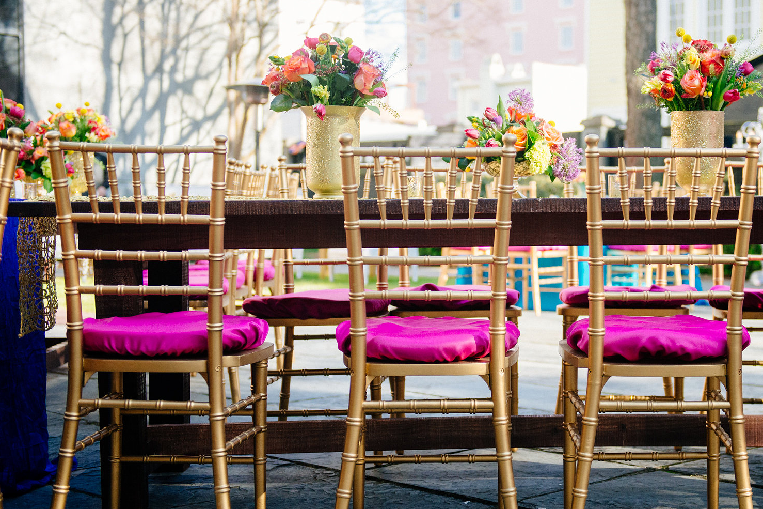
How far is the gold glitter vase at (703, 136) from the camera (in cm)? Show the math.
Edge pixels: (703, 109), (701, 195)
Actual size ≈ 28.7 cm
Size in the image = √((703 - 701)² + (195 - 109)²) = 86 px
Focal length ≈ 950 px
Depth = focal length · actual size / size in the image = 950 · 28.7 / 86 = 317.0 cm
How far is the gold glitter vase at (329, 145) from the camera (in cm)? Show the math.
Edge pixels: (332, 105), (332, 199)
Actual size ≈ 29.4 cm
Size in the image = 199 - 105 = 94 px
Depth = focal length · actual size / size in the image = 950 · 29.4 / 94 = 297.1 cm
